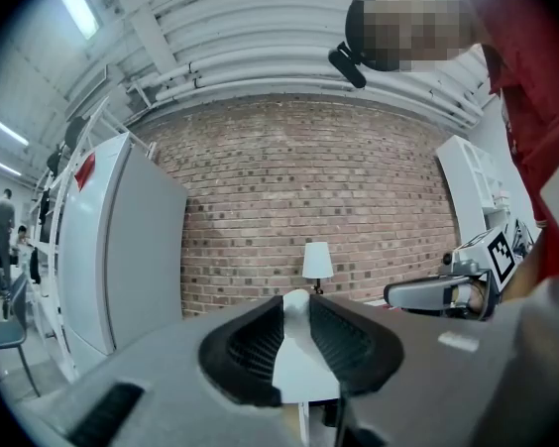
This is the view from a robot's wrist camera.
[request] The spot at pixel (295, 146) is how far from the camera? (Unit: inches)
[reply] Estimated at 40.6 in.
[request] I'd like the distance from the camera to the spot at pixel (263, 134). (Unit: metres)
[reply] The spot at pixel (263, 134) sits about 1.075 m away.
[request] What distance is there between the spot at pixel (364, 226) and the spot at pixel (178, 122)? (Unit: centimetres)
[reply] 192.1 cm
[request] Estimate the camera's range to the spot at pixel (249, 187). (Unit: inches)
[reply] 38.8 in, roughly.
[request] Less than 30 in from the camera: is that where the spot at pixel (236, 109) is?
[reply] No.
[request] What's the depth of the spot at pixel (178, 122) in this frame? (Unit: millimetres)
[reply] I'd say 1205 mm.
